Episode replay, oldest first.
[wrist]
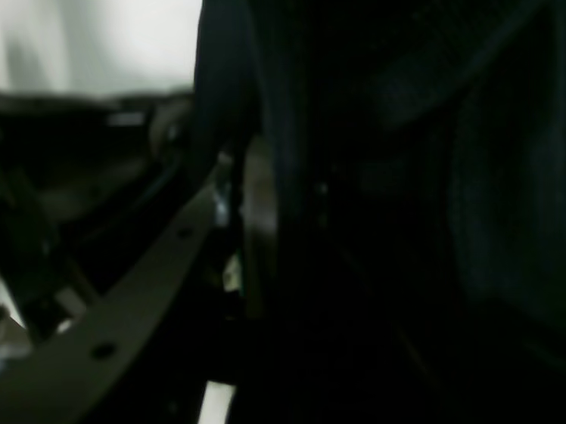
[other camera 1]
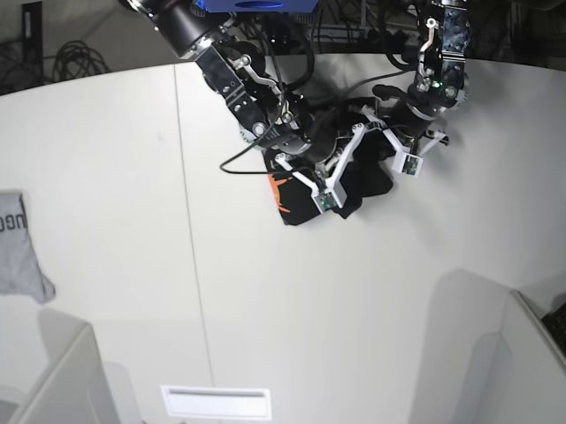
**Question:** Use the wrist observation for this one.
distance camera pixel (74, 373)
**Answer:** 2.1 in

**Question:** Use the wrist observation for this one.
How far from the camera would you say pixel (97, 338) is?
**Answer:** 2.4 in

